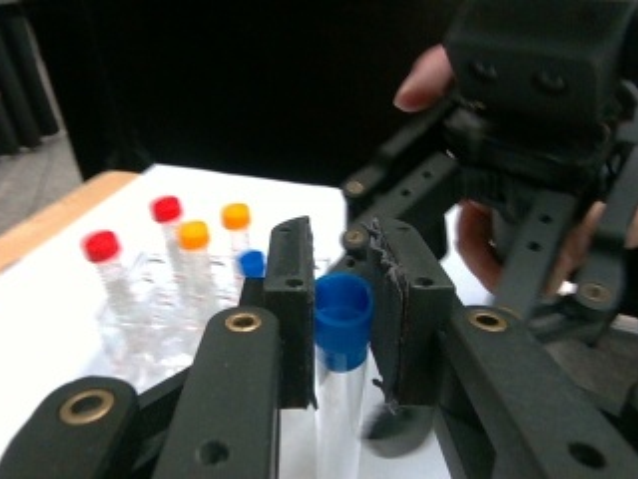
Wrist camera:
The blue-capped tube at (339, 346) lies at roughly 8.7 centimeters from the camera.
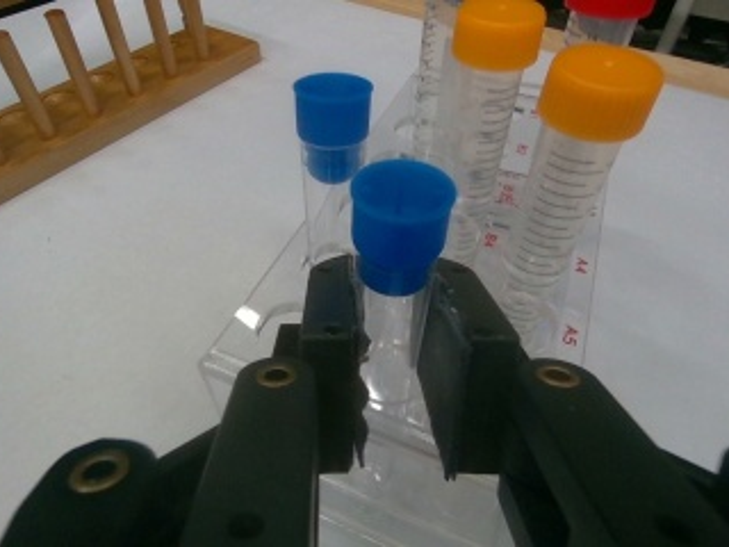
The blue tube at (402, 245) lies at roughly 6.6 centimeters from the camera.
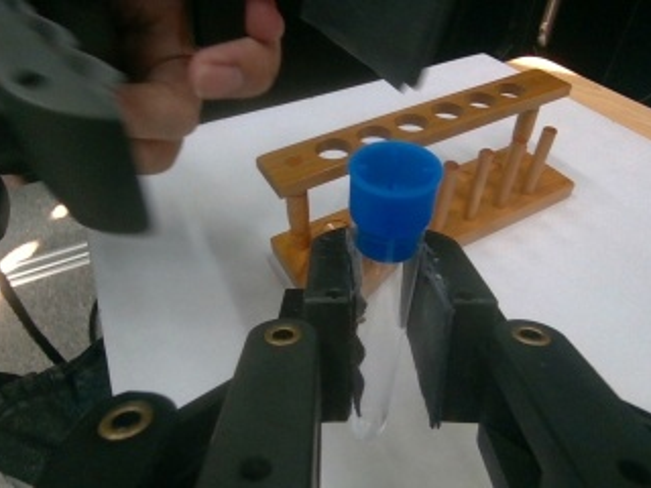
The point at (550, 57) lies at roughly 142.6 centimeters from the camera.
